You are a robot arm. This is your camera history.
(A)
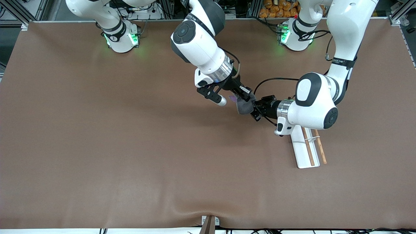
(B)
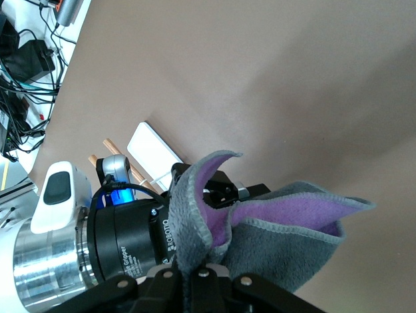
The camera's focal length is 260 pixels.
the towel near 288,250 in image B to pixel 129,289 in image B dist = 108 millimeters.
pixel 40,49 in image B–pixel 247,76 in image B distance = 614 millimeters.
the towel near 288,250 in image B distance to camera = 170 millimeters.
